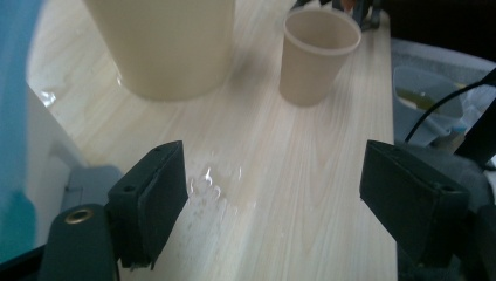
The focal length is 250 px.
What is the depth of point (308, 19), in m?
0.263
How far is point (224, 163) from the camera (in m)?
0.240
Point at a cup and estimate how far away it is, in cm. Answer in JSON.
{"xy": [318, 53], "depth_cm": 22.0}
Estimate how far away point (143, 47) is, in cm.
22.0
